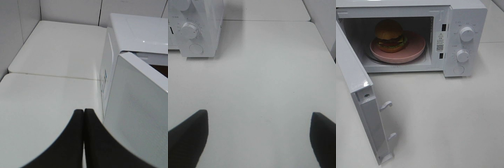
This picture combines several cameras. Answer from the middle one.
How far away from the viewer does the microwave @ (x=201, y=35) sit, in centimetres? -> ~45.2 centimetres
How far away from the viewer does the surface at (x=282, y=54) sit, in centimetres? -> ~53.4 centimetres
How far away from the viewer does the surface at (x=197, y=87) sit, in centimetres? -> ~44.7 centimetres
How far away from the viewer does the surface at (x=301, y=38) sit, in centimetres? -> ~59.2 centimetres
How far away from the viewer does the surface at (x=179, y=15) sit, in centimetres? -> ~41.3 centimetres
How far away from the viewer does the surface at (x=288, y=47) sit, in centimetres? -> ~55.9 centimetres
